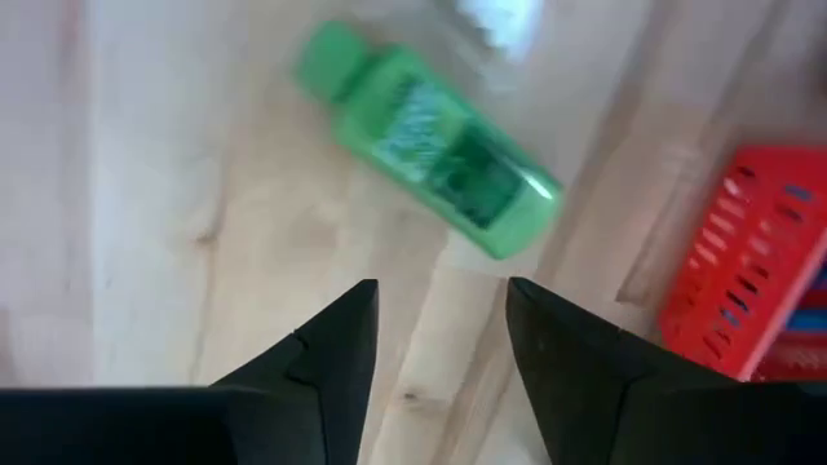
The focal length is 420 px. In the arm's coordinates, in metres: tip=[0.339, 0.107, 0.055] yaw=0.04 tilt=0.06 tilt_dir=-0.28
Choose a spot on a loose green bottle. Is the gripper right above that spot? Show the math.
Loose green bottle: at (430, 163)
Where the gripper would land: (430, 218)
Offset right in the picture ≈ -0.003 m
Offset up in the picture ≈ 0.028 m
Picture right, in the arm's axes = (cos(yaw), sin(yaw)) = (cos(0.04), sin(0.04)) = (0.999, 0.040)
Picture up, in the arm's axes = (-sin(yaw), cos(yaw)) = (-0.040, 0.999)
Move = offset right × picture right + offset up × picture up = -0.003 × (0.999, 0.040) + 0.028 × (-0.040, 0.999) = (-0.004, 0.028) m
New position = tip + move = (0.339, 0.107) + (-0.004, 0.028) = (0.335, 0.135) m
Distance to move = √((-0.004)² + 0.028²) = 0.028 m
Lined up (within 0.02 m)? 0.028 ≥ 0.02, so no
